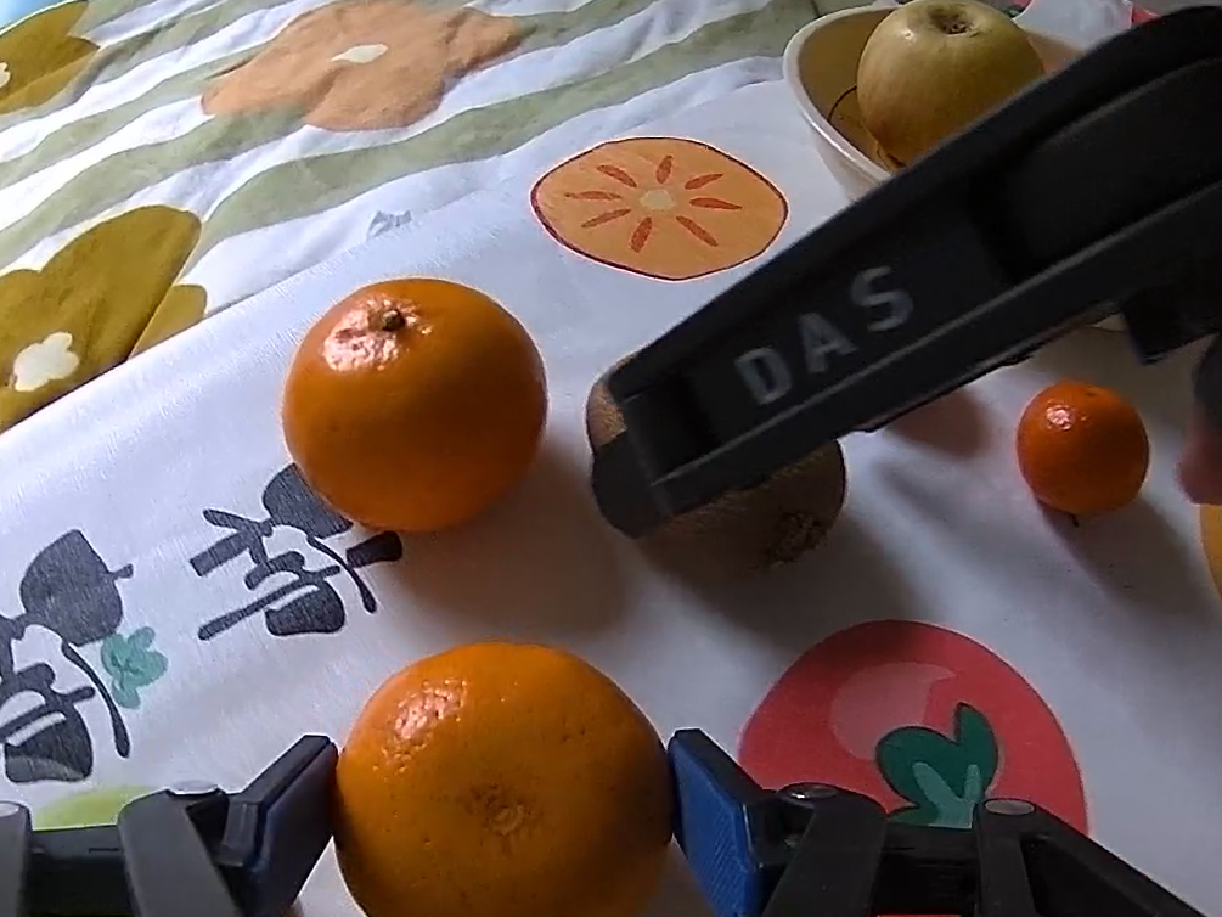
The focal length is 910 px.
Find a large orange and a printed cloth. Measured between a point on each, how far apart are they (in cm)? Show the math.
Large orange: at (503, 806), depth ≈ 12.1 cm
Printed cloth: at (945, 557), depth ≈ 20.3 cm
Difference across the image ≈ 11.3 cm
Depth difference = 20.3 − 12.1 = 8.2 cm
Distance = √(difference across the image² + depth difference²) = √(11.3² + 8.2²) = 14.0 cm
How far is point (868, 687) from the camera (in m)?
0.186
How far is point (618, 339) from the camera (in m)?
0.251
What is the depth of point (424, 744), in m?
0.126
